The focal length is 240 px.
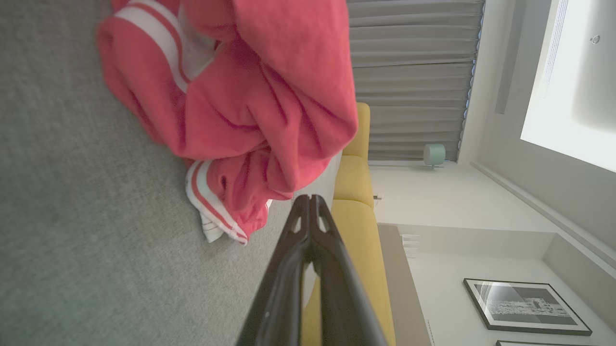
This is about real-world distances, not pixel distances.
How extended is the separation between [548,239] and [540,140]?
78.4 cm

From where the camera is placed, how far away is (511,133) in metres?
2.317

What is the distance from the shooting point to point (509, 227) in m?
1.739

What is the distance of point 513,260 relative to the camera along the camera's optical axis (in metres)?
1.748

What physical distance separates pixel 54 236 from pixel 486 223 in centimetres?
225.5

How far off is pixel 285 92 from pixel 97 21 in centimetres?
8.1

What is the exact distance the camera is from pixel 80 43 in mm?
85

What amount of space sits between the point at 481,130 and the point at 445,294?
2.144 m

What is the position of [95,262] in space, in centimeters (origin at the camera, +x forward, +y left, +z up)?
(9.7, 9.1, -3.4)

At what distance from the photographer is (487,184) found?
2357 mm

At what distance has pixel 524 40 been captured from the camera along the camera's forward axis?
2.033 metres

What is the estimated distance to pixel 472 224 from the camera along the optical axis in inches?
69.89

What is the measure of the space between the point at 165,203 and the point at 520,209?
8.628 feet

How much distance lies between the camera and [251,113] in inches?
4.24

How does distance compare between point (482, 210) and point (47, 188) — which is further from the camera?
point (482, 210)

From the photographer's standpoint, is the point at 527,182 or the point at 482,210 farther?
the point at 527,182

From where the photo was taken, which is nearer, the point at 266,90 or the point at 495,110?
the point at 266,90

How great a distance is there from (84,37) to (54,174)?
0.179 ft

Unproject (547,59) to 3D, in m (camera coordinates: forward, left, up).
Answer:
(1.716, -1.858, 0.966)

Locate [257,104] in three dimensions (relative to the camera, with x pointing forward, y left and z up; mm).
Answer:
(105, 23, 36)

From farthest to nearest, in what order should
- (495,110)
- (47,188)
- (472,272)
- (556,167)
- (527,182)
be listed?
(495,110)
(527,182)
(556,167)
(472,272)
(47,188)

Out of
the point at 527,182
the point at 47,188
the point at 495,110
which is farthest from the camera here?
the point at 495,110

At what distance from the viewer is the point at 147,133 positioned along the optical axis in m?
0.119
